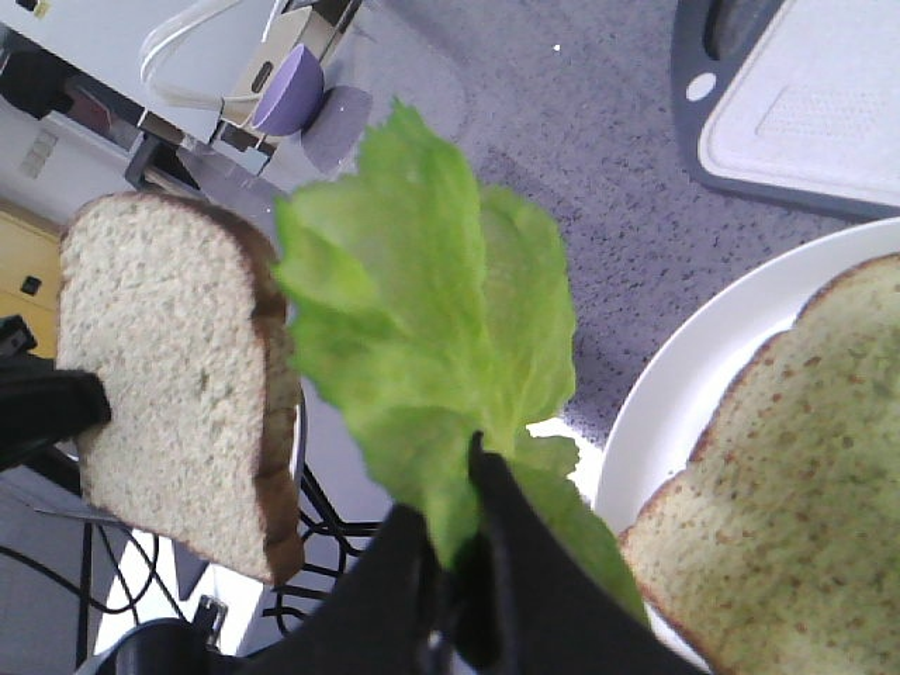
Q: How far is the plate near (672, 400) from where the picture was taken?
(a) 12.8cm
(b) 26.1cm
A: b
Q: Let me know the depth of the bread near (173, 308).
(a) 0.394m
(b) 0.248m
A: b
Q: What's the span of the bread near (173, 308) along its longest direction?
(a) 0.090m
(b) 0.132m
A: b
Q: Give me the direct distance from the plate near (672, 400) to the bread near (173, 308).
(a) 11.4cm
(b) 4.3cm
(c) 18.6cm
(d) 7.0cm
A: c
